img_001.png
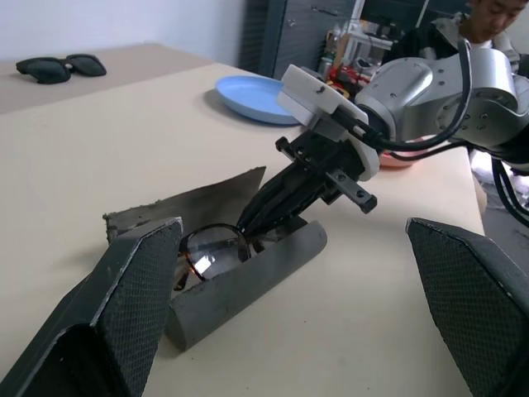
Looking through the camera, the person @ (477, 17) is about 40.0 inches away.
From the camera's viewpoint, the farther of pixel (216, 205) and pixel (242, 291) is pixel (216, 205).
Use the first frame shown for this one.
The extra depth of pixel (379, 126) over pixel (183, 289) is 1.4 inches.
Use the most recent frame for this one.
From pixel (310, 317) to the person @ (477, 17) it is 47.7 inches.
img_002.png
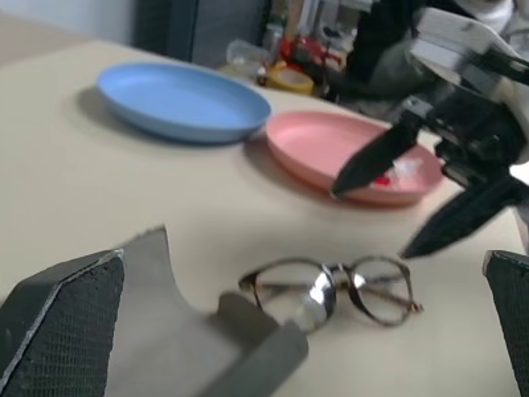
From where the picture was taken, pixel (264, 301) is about 12.9 inches away.
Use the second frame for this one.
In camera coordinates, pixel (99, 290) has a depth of 3.5 inches.
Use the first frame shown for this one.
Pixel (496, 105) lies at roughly 9.4 inches from the camera.
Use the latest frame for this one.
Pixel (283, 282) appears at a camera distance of 13.8 inches.
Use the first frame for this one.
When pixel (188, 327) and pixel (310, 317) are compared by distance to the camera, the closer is pixel (188, 327).
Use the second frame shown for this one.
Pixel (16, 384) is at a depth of 2.4 inches.
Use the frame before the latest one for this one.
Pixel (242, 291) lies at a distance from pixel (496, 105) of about 9.0 inches.
